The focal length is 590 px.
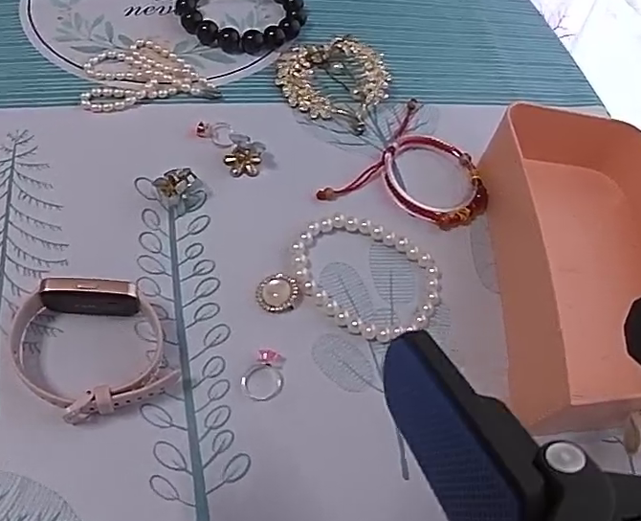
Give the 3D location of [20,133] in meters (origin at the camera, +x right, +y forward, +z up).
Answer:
(-0.169, 0.297, 0.070)

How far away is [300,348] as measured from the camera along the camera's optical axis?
0.907 feet

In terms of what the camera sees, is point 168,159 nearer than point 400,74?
Yes

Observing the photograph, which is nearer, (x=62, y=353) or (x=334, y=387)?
(x=62, y=353)

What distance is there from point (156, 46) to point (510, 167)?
234 millimetres

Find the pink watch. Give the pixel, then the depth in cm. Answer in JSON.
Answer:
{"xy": [89, 346], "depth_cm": 25.0}

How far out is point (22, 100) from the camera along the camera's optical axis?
0.31 m

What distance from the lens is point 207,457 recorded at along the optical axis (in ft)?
0.79

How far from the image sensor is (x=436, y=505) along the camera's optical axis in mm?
254

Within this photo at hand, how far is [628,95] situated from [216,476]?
1.701ft

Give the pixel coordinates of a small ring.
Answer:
(266, 379)

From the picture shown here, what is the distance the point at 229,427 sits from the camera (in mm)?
249

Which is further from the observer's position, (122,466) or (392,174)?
(392,174)

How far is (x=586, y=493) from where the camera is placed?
0.07 metres

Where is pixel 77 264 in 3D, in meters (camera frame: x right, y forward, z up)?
(-0.116, 0.268, -0.004)

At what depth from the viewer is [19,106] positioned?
1.005 feet

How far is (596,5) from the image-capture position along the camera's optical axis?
51.8 cm

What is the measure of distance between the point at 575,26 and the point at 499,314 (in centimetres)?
50.8

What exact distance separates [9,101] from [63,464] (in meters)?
0.22
